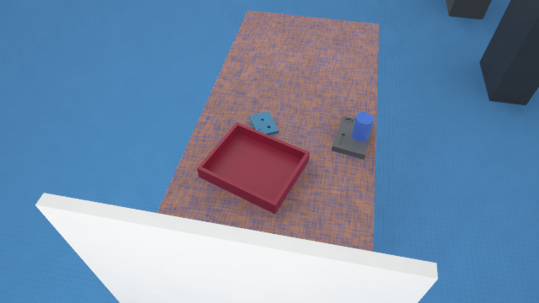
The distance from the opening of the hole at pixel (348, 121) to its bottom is 0.4 centimeters.
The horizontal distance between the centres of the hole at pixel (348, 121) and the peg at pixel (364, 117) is 5.9 centimeters.
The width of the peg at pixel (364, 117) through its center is 4.5 centimeters.
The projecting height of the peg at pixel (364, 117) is 6.8 centimeters.
